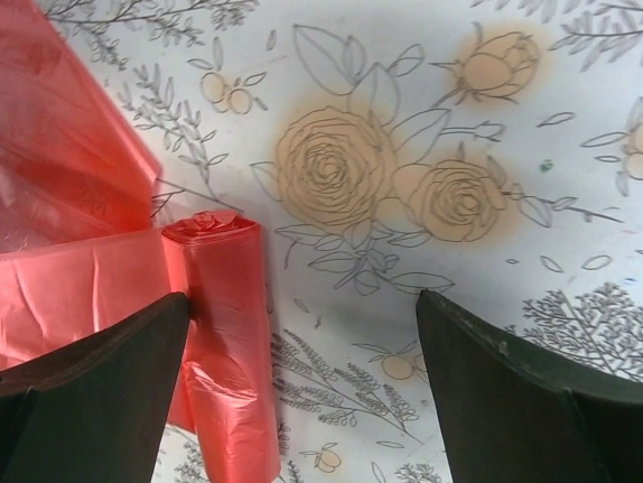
Q: From the camera, how far is pixel 169,53?
A: 14.6 cm
Q: Give me the depth of pixel 219,57.
A: 14.2 cm
Q: How far into the scene is pixel 357,165, counting from the camera?
A: 14.3 cm
Q: Find out if pixel 61,270 is farther than 5.9 cm from the camera
A: yes
Q: How far from the camera would you say pixel 152,43 is?
A: 14.6 cm
Q: How far does the camera sit from pixel 384,94?
A: 13.3 cm
